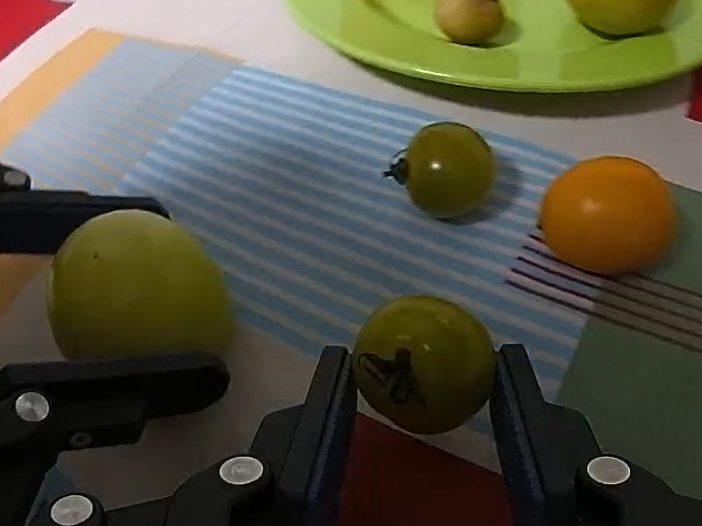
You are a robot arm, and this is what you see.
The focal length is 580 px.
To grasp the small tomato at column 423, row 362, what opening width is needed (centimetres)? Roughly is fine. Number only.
3
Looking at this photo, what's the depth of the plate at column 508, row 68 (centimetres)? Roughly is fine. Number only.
20
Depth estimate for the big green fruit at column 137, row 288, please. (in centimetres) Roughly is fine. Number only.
12
